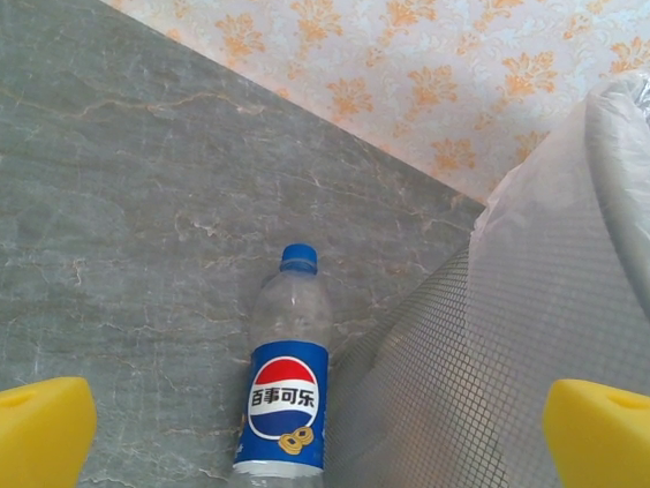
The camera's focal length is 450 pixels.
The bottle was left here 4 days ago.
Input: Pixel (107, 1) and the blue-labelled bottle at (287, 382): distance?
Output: 46.6 cm.
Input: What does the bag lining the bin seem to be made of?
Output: It seems to be made of thin, see-through plastic.
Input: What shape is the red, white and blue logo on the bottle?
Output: The logo is round.
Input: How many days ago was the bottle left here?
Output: The bottle was left here 4 days ago.
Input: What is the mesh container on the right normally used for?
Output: It is normally used for holding rubbish.
